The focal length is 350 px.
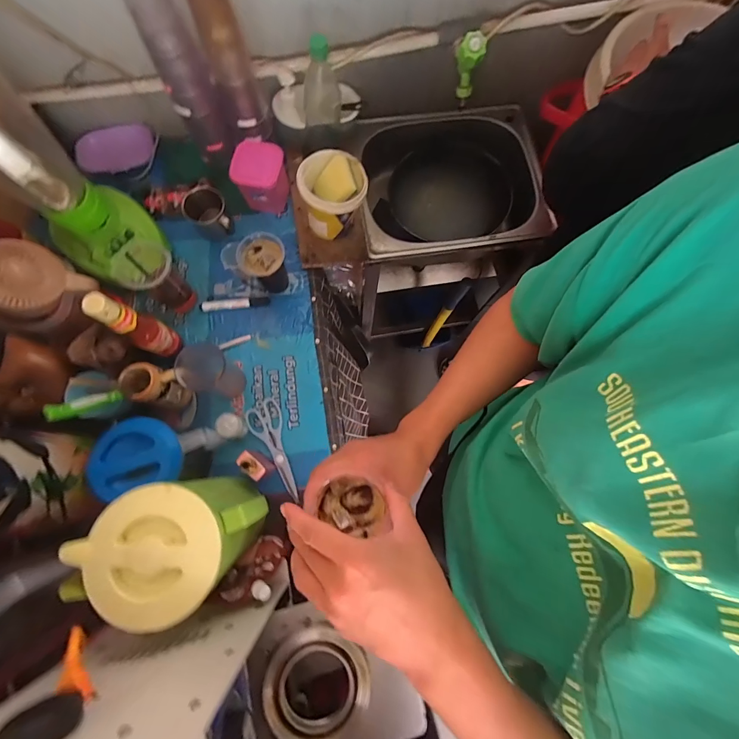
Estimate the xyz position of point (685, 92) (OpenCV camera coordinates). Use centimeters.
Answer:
(28.3, -24.8, 31.4)

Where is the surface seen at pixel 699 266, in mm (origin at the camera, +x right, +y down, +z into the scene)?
(184, -58, 195)

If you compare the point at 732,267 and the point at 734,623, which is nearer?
the point at 734,623

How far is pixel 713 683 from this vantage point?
16.8 cm

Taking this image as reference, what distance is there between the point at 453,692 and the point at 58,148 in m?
0.871

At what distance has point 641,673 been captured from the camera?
193mm

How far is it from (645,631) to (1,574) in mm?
743

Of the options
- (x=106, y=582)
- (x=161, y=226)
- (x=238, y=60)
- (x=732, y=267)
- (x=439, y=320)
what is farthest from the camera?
(x=439, y=320)

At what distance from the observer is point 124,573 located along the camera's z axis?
1.312 ft

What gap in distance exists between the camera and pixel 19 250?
53.6cm

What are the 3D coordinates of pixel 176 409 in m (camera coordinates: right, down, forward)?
(-0.376, 0.078, 0.681)

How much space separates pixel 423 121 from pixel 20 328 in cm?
96.1

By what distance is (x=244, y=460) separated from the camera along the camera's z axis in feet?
1.895

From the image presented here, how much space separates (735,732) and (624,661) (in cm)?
4.6

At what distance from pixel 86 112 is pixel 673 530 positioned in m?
1.180

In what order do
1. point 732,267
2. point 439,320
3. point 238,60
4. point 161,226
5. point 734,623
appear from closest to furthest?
point 734,623, point 732,267, point 238,60, point 161,226, point 439,320

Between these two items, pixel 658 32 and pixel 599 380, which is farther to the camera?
pixel 658 32

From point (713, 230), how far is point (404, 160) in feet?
3.038

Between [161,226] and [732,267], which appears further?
[161,226]

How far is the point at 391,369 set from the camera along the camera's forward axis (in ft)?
4.827

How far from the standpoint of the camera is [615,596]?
0.227 meters

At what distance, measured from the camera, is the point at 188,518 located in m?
0.424

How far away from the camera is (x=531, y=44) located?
0.749 m
